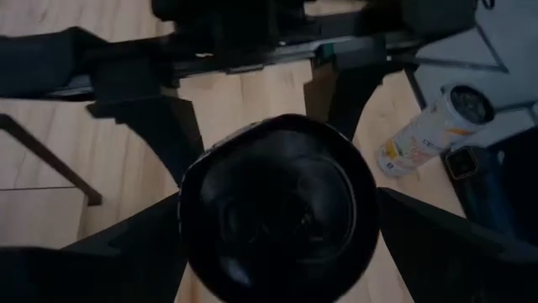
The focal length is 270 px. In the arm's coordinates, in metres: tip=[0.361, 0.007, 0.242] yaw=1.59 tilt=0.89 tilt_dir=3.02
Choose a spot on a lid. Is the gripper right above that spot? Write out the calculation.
Lid: pixel (277, 209)
Where the gripper would land: (296, 201)
Offset right in the picture ≈ -0.012 m
Offset up in the picture ≈ -0.014 m
Picture right, in the arm's axes = (cos(yaw), sin(yaw)) = (cos(1.59), sin(1.59)) = (-0.019, 1.000)
Picture up, in the arm's axes = (-sin(yaw), cos(yaw)) = (-1.000, -0.019)
Move = offset right × picture right + offset up × picture up = -0.012 × (-0.019, 1.000) + (-0.014) × (-1.000, -0.019) = (0.014, -0.012) m
New position = tip + move = (0.361, 0.007) + (0.014, -0.012) = (0.375, -0.005) m
Length of the move = √(0.014² + (-0.012)²) = 0.018 m
Lined up (within 0.02 m)? 0.018 < 0.02, so yes
